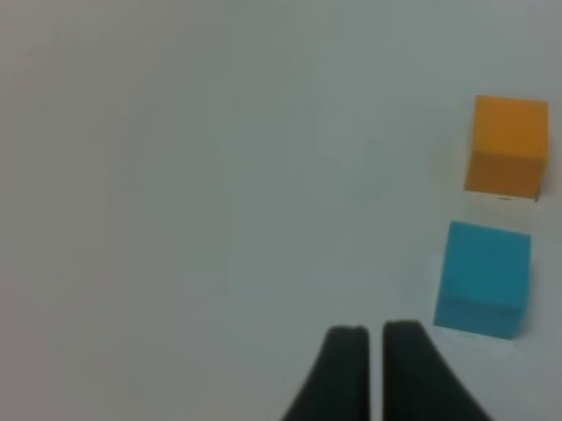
From the camera's view, which way should the gripper move to reach the orange cube near x=508, y=155: left or right? -> right
Would the cyan-blue block near x=484, y=286 have a smaller row number than the orange cube near x=508, y=155 in an image array where row 0 is the top? -> no
